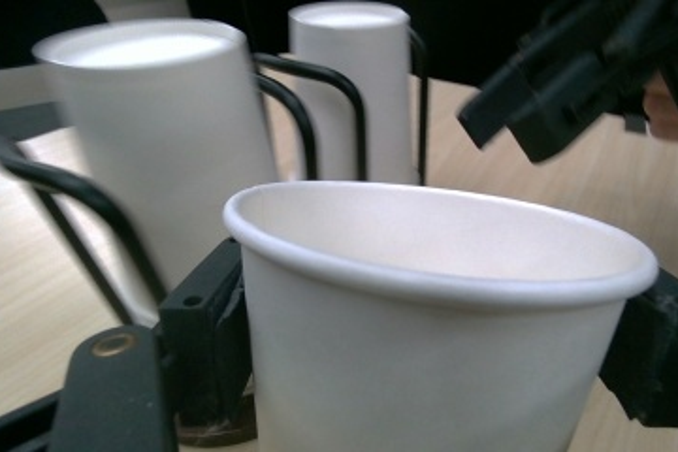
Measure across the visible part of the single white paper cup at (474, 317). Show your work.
Real size ≈ 5.8 cm
Edge pixels: (249, 317), (618, 317)
Size in the image = 618 − 249 = 369 px
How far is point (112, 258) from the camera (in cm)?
26.9
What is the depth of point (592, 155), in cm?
37.9
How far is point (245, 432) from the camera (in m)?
0.174
